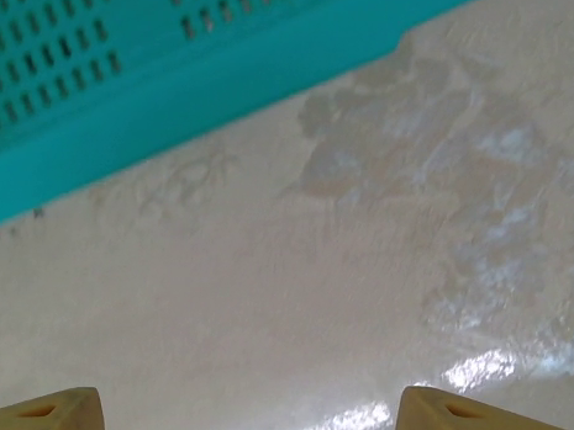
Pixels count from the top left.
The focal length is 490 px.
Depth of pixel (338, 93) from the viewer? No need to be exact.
22cm
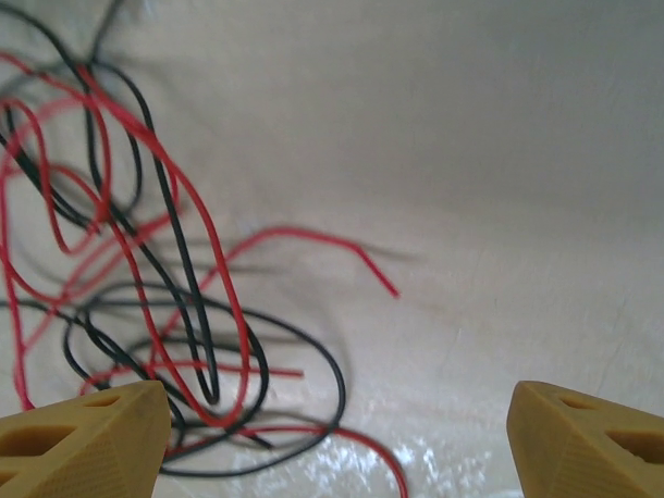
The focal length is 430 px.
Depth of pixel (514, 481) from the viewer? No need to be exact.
19cm
